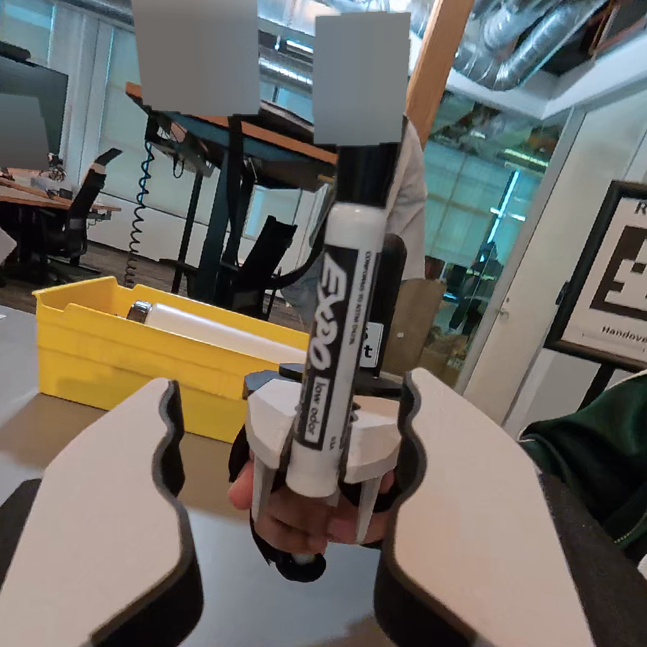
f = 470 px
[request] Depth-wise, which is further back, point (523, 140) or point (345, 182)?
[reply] point (523, 140)
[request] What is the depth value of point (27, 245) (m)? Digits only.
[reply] 3.69
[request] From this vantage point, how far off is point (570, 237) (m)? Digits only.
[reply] 3.54
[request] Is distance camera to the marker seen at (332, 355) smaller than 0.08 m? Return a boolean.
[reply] false
